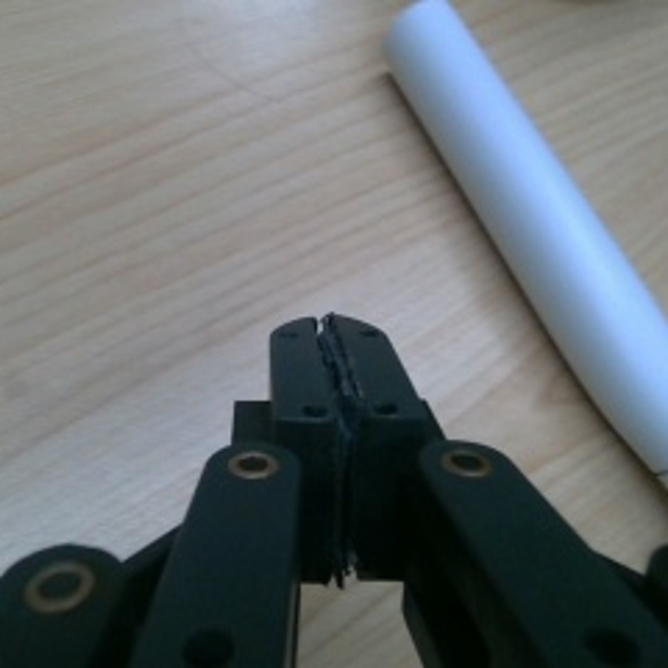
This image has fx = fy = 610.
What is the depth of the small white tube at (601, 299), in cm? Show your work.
Physical size ≈ 2.4 cm
Opposite edges: (552, 332), (638, 276)
Size in pixels = √((638 − 552)² + (332 − 276)²) = 103 px
Distance = focal length × physical size / size in pixels = 610 × 2.4 / 103 = 14.2 cm
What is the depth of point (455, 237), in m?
0.176
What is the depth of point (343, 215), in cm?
17.7
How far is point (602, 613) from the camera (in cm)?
4.9
